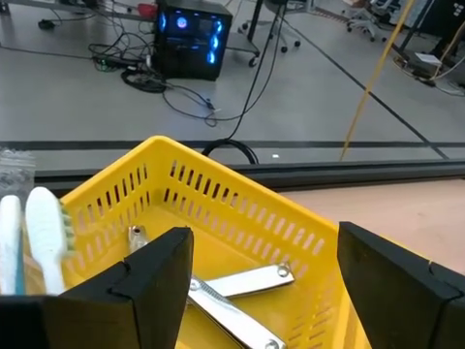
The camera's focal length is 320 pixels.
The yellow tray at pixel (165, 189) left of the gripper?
yes
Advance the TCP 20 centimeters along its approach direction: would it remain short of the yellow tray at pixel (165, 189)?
no
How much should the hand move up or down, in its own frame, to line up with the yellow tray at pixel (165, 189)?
down by 3.2 centimeters
